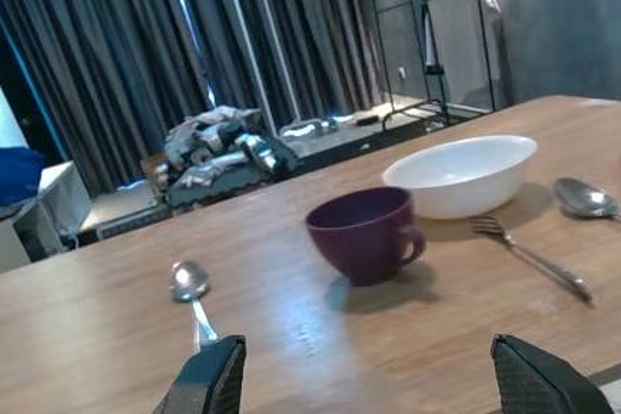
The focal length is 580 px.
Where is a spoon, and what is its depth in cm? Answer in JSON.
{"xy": [587, 201], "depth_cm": 49.5}
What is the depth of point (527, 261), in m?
0.437
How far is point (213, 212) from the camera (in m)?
0.855
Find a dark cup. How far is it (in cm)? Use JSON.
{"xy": [361, 229], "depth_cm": 45.2}
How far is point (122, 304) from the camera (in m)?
0.609
